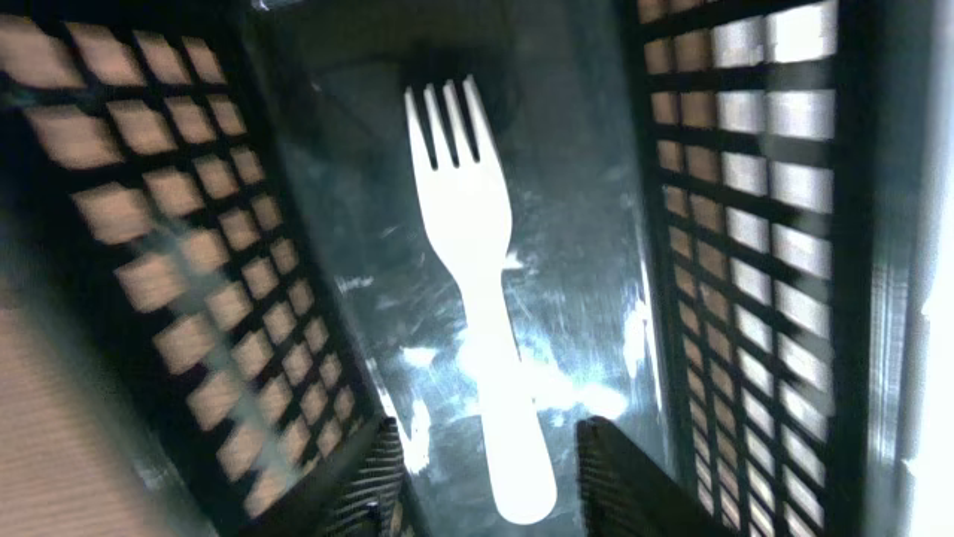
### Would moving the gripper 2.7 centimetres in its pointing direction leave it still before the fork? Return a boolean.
true

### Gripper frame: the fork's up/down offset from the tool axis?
3.4 centimetres up in the wrist view.

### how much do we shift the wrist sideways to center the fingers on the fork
Close to 0.4 centimetres to the left.

